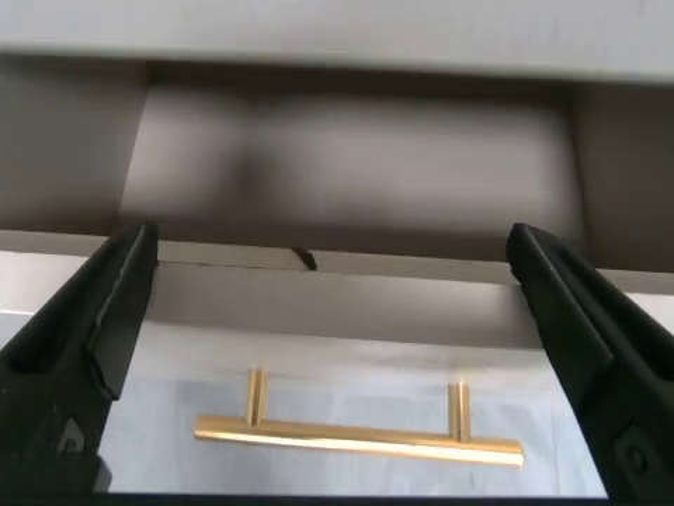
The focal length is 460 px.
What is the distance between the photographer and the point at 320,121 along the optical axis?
323 millimetres

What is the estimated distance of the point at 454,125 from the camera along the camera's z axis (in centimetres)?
32.9

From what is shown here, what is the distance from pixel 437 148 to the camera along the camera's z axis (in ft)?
1.054

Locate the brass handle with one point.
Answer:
(361, 439)

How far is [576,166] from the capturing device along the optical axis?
327mm

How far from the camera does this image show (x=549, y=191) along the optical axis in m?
0.316

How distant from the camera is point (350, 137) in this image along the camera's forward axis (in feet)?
1.051

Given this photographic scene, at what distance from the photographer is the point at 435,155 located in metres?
0.319
